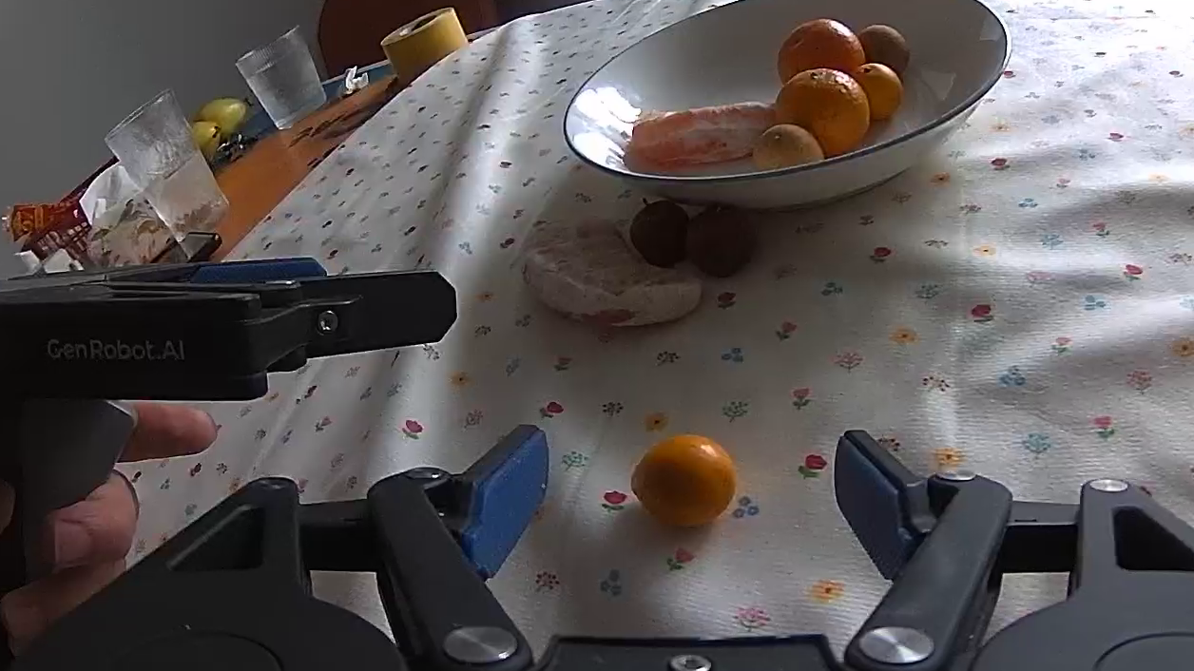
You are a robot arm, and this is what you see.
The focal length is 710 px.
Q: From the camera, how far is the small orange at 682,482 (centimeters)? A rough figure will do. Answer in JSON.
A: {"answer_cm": 17}
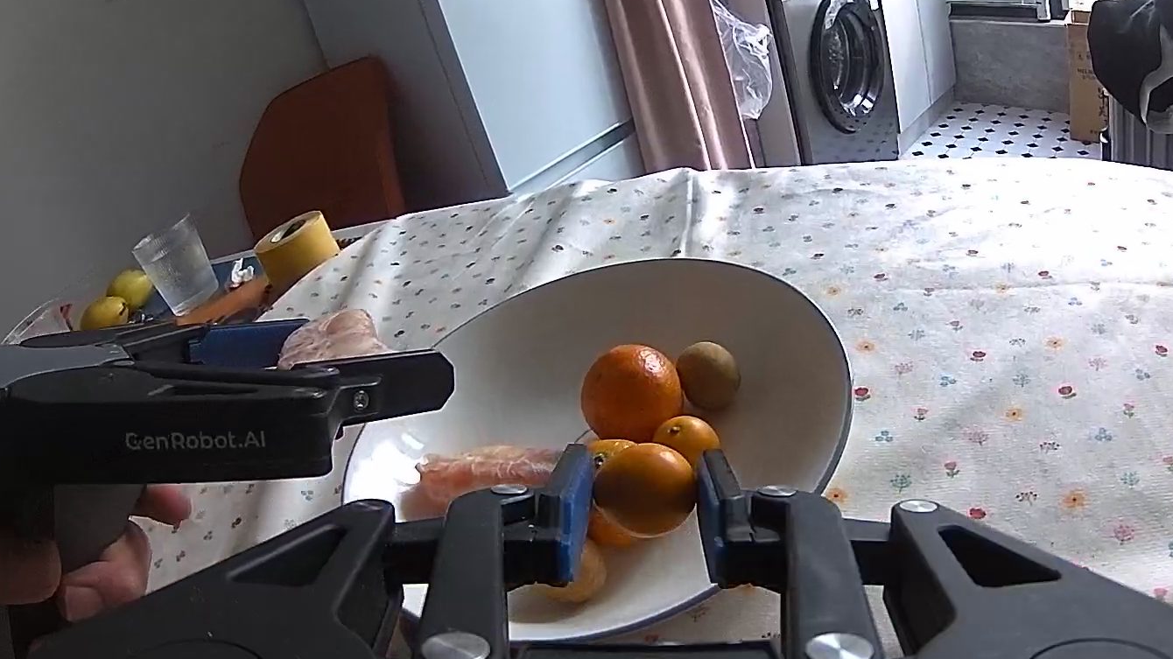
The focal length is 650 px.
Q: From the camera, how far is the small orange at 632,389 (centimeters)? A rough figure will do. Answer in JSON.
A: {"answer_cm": 25}
